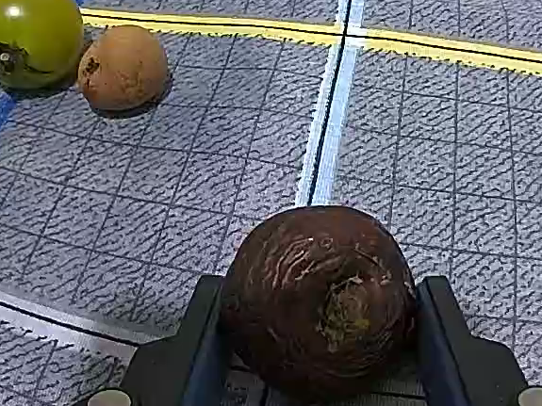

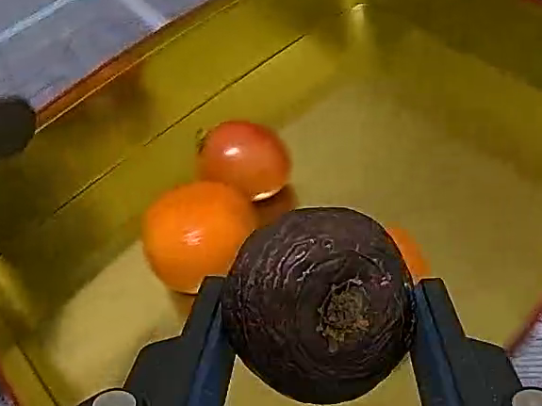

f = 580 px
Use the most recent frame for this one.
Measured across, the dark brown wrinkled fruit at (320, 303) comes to 1.4 inches.
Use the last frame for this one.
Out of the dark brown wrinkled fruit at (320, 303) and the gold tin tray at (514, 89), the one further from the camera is the gold tin tray.
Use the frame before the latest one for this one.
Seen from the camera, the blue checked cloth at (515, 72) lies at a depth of 6.9 inches.
